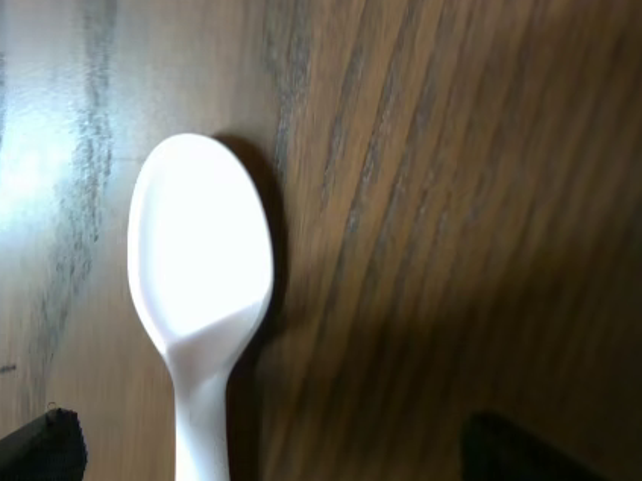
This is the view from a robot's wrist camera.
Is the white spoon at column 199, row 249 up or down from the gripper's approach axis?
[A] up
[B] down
A
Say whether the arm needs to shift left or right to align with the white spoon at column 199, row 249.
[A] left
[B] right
A
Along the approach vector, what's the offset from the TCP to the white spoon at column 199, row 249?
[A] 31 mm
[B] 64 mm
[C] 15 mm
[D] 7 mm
A
